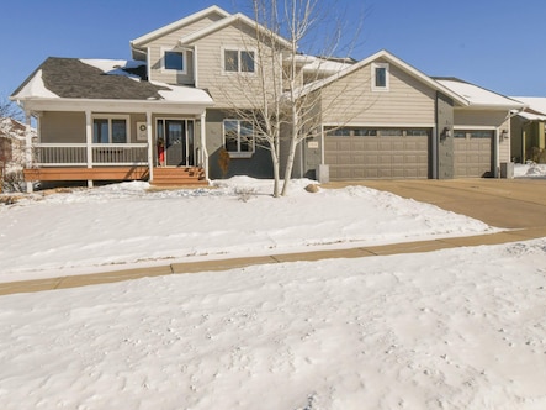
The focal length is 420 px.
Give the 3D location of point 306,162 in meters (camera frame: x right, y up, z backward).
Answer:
(1.30, 1.71, -16.54)

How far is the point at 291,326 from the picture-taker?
3.89 meters

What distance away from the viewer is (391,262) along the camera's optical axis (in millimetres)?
6118

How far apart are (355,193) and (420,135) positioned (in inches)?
312

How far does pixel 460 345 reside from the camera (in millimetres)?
3628

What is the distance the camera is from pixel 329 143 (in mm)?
16984

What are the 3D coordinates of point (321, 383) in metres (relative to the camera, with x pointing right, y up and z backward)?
(0.33, -1.25, -3.04)

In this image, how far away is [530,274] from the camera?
5335 mm

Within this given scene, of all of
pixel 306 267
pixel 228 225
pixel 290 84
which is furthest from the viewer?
pixel 290 84

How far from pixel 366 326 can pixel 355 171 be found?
13.9 metres

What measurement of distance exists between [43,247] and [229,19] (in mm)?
12932

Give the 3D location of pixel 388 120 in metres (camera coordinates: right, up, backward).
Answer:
(4.85, 3.58, -17.63)

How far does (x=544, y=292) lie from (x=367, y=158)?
13173mm

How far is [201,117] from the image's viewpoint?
1598 cm

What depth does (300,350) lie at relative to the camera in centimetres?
347

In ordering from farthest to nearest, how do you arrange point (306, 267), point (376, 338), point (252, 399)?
point (306, 267)
point (376, 338)
point (252, 399)

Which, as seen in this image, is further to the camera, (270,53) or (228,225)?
(270,53)

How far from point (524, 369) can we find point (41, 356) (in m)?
3.75

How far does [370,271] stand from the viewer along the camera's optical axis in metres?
5.63

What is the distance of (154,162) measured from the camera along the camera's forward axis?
1639 centimetres

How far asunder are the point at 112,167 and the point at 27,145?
2.88 meters

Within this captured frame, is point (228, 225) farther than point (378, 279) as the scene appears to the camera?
Yes

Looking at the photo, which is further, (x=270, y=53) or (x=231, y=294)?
(x=270, y=53)
